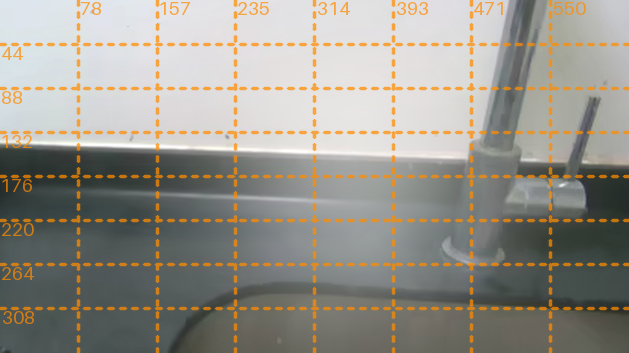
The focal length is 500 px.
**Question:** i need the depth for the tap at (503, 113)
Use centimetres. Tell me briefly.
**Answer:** Looks like 37.9 centimeters.

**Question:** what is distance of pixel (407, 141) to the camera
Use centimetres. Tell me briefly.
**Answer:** It's about 50.0 centimeters away.

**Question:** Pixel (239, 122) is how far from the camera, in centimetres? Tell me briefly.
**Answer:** Approximately 49.2 centimeters.

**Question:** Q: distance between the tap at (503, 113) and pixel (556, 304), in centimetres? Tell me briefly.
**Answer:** ~14.6 centimeters

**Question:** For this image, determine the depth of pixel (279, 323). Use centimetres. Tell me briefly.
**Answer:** 37.5 centimeters, roughly.

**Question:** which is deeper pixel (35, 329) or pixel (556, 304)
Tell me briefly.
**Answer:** Pixel (556, 304) lies farther out.

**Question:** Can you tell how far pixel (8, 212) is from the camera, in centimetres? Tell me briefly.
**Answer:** The camera is 45.9 centimeters from pixel (8, 212).

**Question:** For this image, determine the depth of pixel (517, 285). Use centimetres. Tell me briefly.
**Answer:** Roughly 39.2 centimeters.

